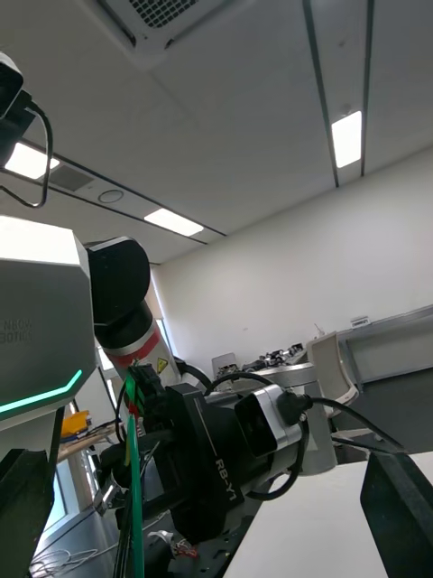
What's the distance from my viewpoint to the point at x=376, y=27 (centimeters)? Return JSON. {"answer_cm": 220}
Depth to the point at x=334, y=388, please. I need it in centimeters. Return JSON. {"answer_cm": 282}
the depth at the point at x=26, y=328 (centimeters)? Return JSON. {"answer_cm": 26}
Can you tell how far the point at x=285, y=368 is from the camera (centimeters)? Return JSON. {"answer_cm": 41}
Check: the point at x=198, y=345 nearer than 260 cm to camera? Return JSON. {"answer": false}
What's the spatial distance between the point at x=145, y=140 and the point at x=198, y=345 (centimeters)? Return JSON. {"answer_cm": 349}
